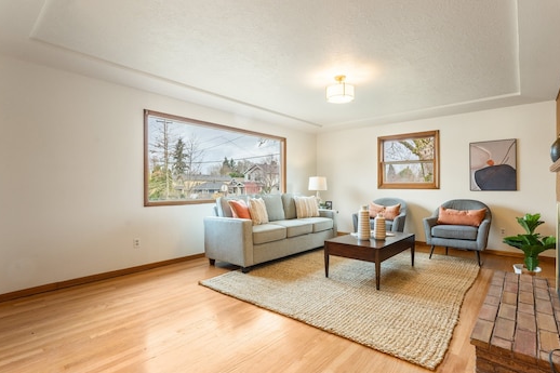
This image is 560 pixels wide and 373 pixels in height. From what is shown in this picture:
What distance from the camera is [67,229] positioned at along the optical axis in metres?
3.08

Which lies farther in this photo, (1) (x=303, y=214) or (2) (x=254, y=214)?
(1) (x=303, y=214)

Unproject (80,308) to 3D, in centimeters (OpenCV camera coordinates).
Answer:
(-168, 104, 250)

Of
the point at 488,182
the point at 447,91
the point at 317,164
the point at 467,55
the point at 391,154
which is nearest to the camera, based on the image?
the point at 467,55

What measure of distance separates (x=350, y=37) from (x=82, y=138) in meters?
2.89

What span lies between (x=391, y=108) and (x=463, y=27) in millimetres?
2234

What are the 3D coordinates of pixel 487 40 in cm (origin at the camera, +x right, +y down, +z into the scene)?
(172, -121, 242)

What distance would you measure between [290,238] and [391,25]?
2.69 metres

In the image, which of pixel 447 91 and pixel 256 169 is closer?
pixel 447 91

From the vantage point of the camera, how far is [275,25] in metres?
2.26

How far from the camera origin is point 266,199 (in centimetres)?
453

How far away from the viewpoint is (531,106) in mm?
4024

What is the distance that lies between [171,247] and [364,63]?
3.21 m

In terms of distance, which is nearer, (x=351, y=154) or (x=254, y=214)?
(x=254, y=214)

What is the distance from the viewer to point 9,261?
274cm

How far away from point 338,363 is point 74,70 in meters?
3.61

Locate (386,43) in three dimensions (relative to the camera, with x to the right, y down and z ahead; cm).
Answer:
(91, -121, 251)

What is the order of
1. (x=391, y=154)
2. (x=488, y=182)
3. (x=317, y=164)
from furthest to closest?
(x=317, y=164)
(x=391, y=154)
(x=488, y=182)

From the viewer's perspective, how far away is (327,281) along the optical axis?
120 inches

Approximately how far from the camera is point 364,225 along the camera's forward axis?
3213 mm

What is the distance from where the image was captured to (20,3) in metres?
2.03

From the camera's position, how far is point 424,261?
3.81 meters

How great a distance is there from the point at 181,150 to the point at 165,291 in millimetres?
1995
